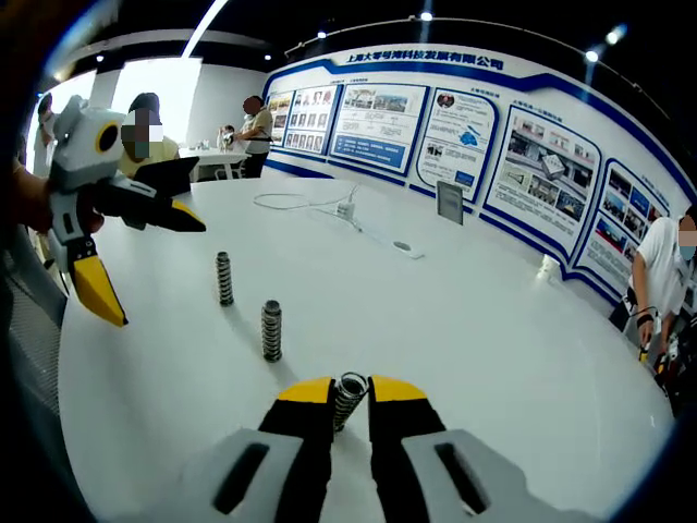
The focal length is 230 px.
Please tell me whether the surface at (437, 338) or the surface at (368, 113) is farther from the camera.
The surface at (368, 113) lies farther out.
Depth to the surface at (368, 73), please. Answer in m.
2.060 metres or so.
Is the surface at (219, 163) in excess of 1 metre from the lens? (yes/no)
Yes
Roughly how far is the surface at (437, 338) from the surface at (515, 393) in the actual scene, in m?
The distance is about 0.123 metres.
How long would a straight line from the surface at (368, 73) to the surface at (219, 163) be, in m?
Just about 2.067 metres.
